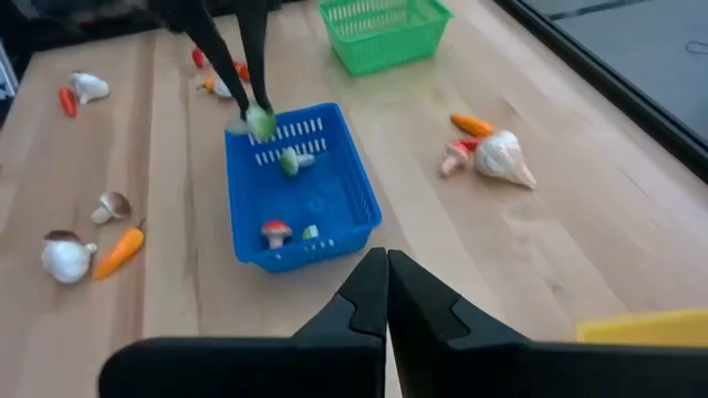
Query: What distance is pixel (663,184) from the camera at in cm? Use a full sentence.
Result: The distance between the lens and pixel (663,184) is 35.3 cm.
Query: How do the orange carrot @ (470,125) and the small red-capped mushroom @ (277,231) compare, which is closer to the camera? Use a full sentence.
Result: For the orange carrot @ (470,125) versus the small red-capped mushroom @ (277,231), closer to the camera is the small red-capped mushroom.
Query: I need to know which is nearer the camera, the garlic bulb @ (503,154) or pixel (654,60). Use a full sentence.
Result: Of the garlic bulb @ (503,154) and pixel (654,60), nearest the camera position is the garlic bulb @ (503,154).
